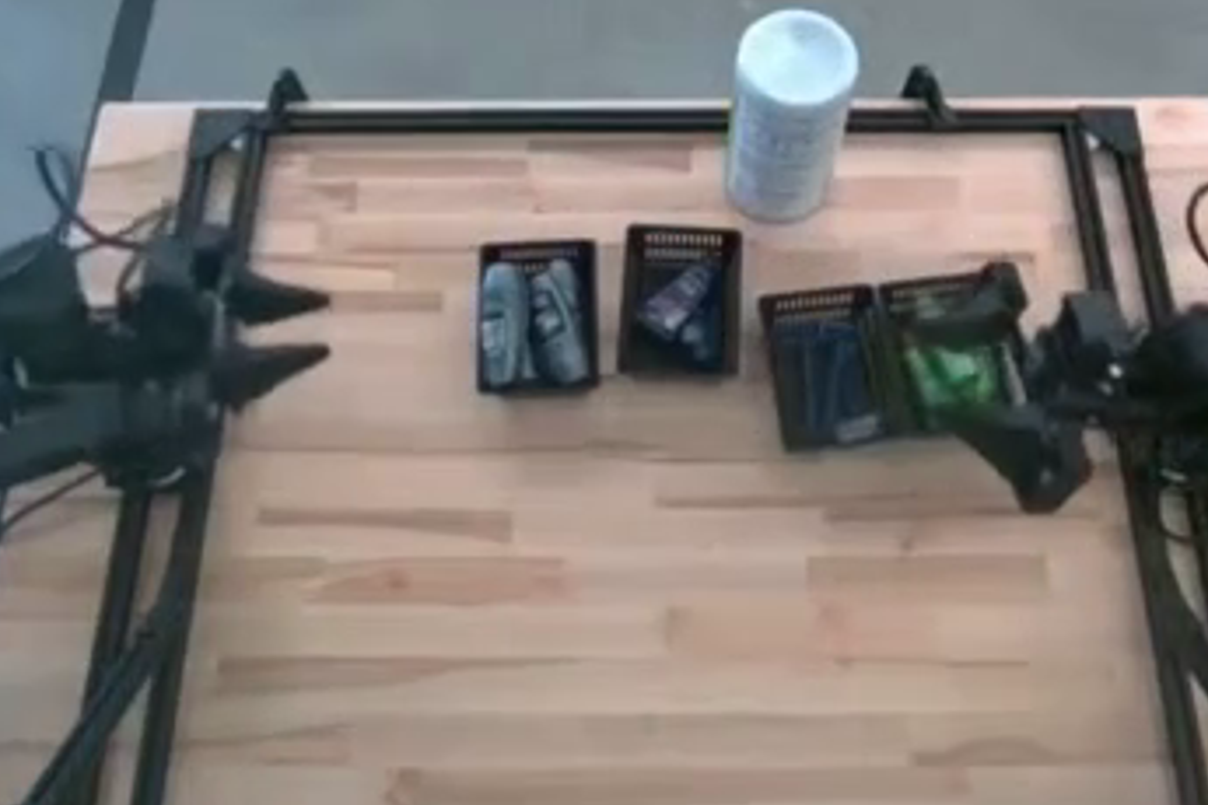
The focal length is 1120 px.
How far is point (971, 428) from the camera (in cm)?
75.6
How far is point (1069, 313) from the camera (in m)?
0.764
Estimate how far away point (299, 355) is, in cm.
81.0
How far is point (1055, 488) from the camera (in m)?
0.732
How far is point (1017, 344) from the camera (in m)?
0.807
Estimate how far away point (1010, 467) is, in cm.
76.1
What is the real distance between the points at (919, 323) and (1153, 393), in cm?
17.5
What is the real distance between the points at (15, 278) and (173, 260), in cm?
9.6
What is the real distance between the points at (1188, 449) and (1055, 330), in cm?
21.6
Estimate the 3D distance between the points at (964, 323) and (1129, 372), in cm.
12.0
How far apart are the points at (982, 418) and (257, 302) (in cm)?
53.8
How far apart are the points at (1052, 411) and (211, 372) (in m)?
0.582
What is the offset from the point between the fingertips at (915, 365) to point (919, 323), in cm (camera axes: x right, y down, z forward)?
0.8, -2.8, 2.1
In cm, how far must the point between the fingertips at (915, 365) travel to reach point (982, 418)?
5.8
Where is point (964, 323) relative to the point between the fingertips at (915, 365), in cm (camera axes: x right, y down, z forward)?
4.4, -2.8, 3.3
